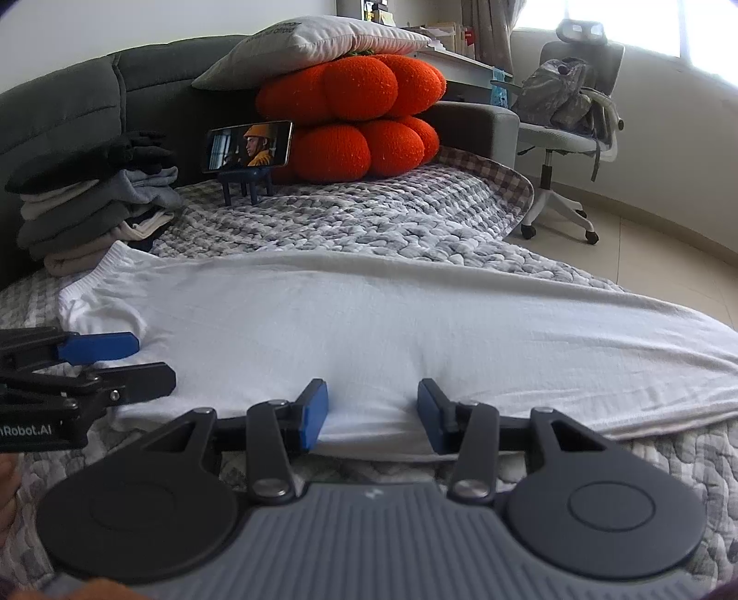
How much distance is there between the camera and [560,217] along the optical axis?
1499 mm

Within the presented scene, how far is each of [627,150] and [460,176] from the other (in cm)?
166.0

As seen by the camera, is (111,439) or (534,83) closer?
(111,439)

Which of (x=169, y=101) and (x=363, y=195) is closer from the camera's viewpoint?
(x=363, y=195)

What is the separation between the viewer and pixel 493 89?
1.40 metres

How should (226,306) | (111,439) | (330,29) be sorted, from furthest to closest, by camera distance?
(330,29) > (226,306) > (111,439)

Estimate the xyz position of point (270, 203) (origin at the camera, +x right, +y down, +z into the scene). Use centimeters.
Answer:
(-14.4, -14.8, 46.5)

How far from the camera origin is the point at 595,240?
124.9 cm

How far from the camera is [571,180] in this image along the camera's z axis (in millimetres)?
1721

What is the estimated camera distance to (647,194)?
1431 mm

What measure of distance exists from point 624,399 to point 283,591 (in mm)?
188

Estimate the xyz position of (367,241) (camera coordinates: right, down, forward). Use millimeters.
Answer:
(-2, -57, 299)

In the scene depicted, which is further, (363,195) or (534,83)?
(534,83)

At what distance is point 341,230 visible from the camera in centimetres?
32.8

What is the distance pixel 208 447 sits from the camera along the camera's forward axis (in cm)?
6.9

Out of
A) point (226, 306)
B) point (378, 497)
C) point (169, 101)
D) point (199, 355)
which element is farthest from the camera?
point (169, 101)

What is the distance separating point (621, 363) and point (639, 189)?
204.4cm

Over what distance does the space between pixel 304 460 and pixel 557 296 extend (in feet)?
0.67

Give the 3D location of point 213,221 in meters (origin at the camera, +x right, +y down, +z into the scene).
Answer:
(-0.221, -0.120, 0.439)

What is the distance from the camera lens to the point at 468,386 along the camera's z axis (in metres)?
0.17

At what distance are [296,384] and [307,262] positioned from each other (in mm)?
111

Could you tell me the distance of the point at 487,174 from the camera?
2.075 ft

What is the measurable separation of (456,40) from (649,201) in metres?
1.43
